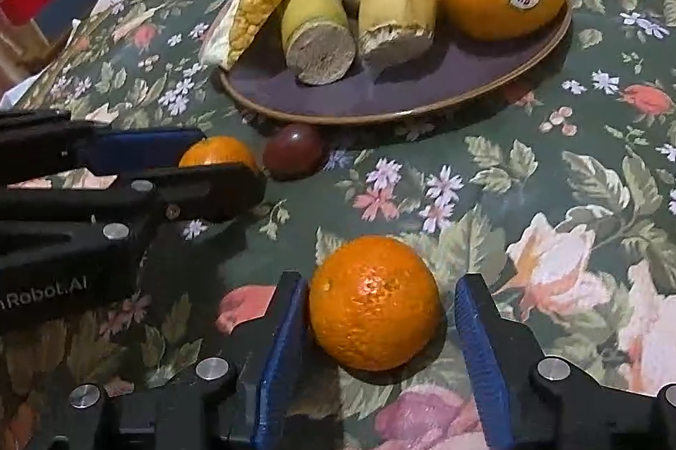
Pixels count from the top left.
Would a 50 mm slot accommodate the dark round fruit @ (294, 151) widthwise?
Yes.

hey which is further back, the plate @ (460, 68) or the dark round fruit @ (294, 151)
plate

